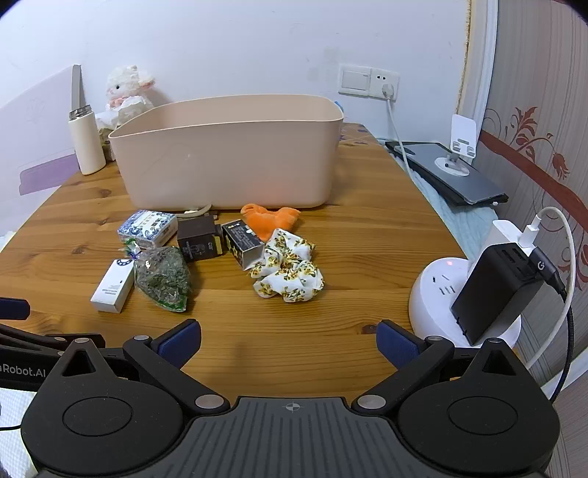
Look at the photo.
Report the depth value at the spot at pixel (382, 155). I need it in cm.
52.4 cm
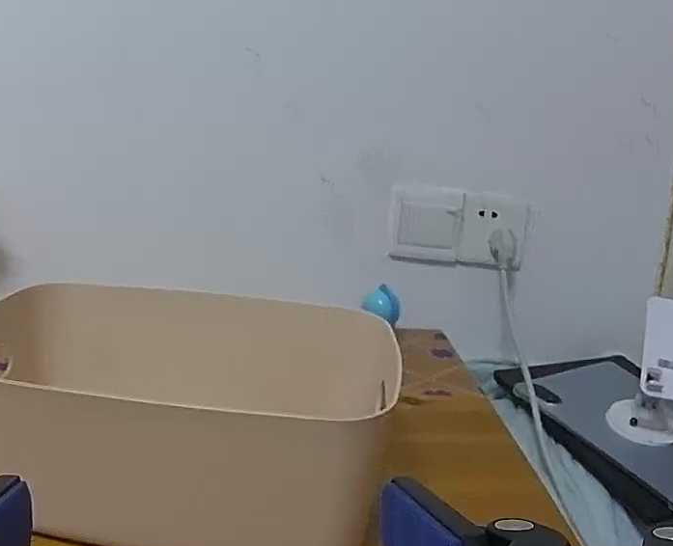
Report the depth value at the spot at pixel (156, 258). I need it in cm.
85.3 cm
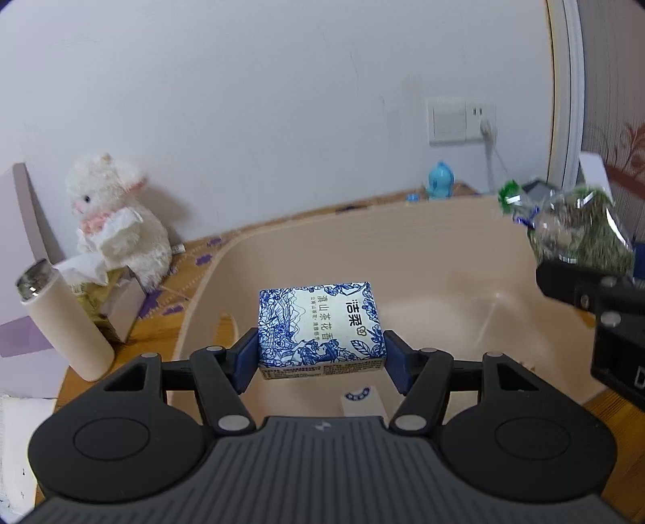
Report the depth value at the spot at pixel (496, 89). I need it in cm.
48.3 cm
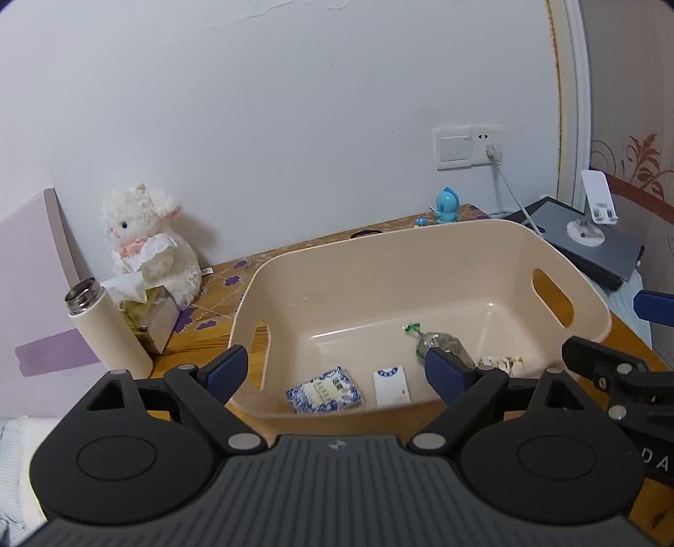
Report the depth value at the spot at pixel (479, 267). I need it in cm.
35.4 cm
